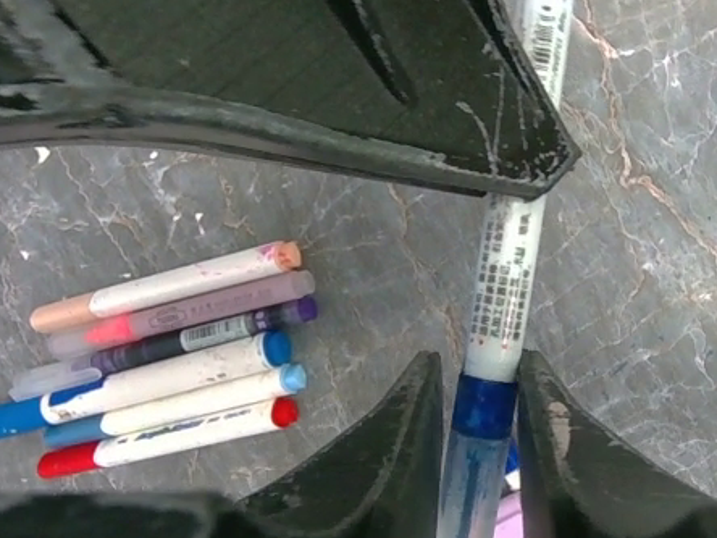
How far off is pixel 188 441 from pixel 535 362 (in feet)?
0.715

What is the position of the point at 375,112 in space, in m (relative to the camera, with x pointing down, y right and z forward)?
(-0.023, 0.003, 0.107)

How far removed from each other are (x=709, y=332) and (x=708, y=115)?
0.272 feet

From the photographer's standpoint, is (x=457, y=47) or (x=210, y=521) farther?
(x=457, y=47)

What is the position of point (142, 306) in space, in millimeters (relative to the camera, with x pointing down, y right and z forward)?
(16, -88, 312)

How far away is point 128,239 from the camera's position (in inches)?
12.59

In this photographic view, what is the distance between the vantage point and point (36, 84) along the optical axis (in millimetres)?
80

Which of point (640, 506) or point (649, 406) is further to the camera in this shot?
point (649, 406)

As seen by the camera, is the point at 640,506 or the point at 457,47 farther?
the point at 457,47

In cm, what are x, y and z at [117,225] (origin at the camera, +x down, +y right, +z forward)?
(-1.8, -10.0, 32.1)

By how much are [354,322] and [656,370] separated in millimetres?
124

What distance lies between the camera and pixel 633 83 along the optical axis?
9.80 inches

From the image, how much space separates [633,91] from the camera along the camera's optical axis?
0.249m

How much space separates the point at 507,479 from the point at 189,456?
0.143m

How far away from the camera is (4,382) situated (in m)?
0.349

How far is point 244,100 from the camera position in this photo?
95 millimetres

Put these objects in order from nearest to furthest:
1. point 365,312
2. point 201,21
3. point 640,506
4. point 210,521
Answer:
point 210,521 < point 640,506 < point 201,21 < point 365,312

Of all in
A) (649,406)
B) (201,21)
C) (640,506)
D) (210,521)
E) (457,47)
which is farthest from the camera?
(649,406)

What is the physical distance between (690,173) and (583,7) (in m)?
0.074

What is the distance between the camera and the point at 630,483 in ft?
0.247

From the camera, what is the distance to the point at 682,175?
9.75 inches

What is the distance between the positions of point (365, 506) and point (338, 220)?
0.730 feet

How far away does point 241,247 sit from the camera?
30.5cm
